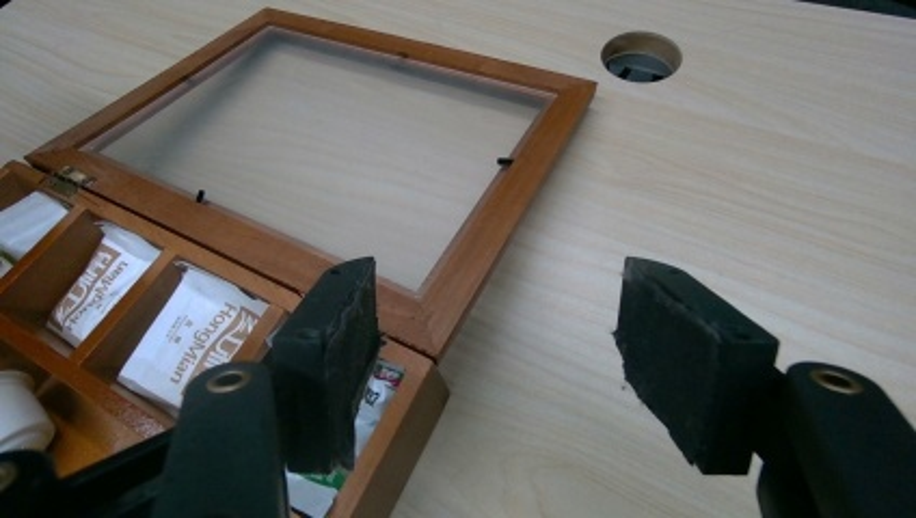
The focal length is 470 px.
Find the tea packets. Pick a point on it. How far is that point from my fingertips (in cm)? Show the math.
Where the fingertips would meet: pixel (494, 286), depth ≈ 11.2 cm
Tea packets: pixel (195, 329), depth ≈ 19.6 cm
Forward = object depth − fingertip depth = 19.6 − 11.2 = 8.4 cm
Right of the fingertips ≈ -11.8 cm
Down from the fingertips ≈ 2.3 cm
Straight-line distance = √(forward² + right² + down²) = √(8.4² + (-11.8)² + 2.3²) = 14.7 cm
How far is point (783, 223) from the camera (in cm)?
23.4
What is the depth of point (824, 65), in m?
0.28
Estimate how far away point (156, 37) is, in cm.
37.6
